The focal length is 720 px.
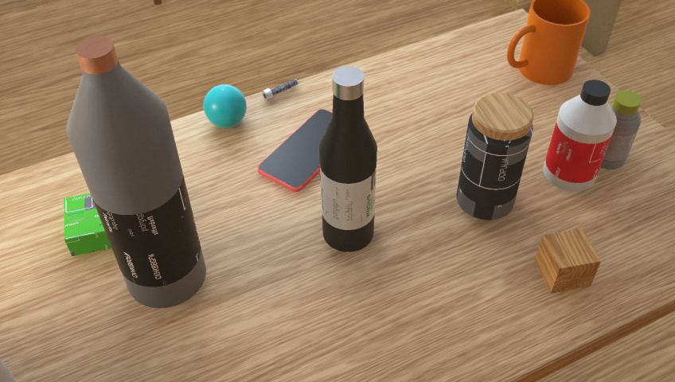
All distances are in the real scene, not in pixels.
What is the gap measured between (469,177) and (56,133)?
1.747 m

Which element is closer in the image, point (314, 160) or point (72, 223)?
point (72, 223)

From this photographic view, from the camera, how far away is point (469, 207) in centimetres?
84.7

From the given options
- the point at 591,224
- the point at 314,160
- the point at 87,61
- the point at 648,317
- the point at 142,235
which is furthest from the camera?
the point at 314,160

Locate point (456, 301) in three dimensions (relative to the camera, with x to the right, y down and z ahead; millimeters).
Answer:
(129, 119, 781)

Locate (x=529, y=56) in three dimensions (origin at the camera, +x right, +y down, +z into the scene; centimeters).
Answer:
(26.9, -18.7, 100.9)

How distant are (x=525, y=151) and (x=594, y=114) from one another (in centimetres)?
9.9

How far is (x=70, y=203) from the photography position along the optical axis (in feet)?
2.755

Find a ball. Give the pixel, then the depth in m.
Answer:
(224, 106), 0.930 m

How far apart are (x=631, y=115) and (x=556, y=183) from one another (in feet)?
0.383

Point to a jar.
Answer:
(494, 155)

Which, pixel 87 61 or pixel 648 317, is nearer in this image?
pixel 87 61

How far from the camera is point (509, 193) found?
2.697ft

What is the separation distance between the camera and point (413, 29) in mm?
2575

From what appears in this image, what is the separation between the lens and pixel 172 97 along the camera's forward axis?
92.02 inches

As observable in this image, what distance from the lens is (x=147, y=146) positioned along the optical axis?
61.8 centimetres

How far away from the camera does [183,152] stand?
0.940 meters

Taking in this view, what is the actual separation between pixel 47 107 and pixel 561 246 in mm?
1962

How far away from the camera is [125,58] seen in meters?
2.479
